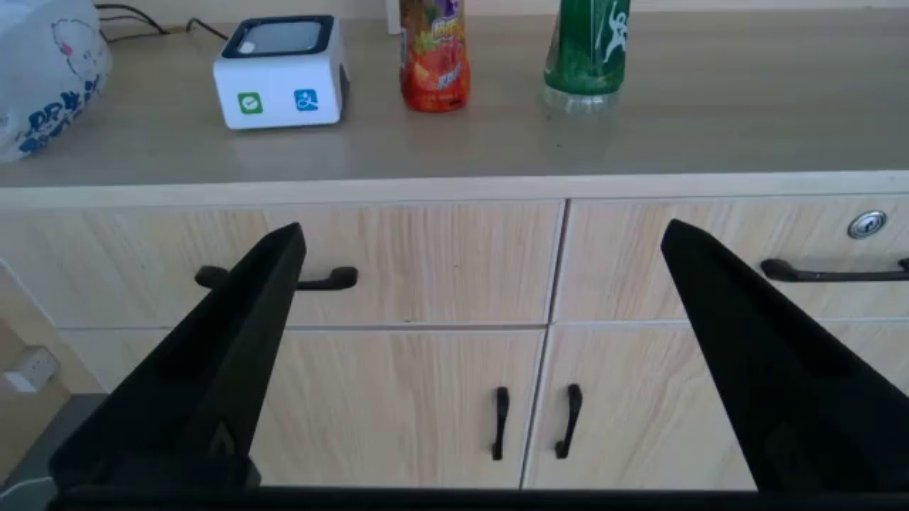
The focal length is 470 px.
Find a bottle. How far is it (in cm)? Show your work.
Location: (433, 36)
Opposite edges: (401, 56), (466, 56)
Apparent size = 466 − 401 = 65 px
Real size ≈ 5.4 cm
Depth = focal length × real size ÷ apparent size = 470 × 5.4 ÷ 65 = 39.0 cm
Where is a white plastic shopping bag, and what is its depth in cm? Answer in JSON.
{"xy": [54, 63], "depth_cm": 39.4}
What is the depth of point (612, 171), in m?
0.32
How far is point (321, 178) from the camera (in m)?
0.33
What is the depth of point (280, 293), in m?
0.10
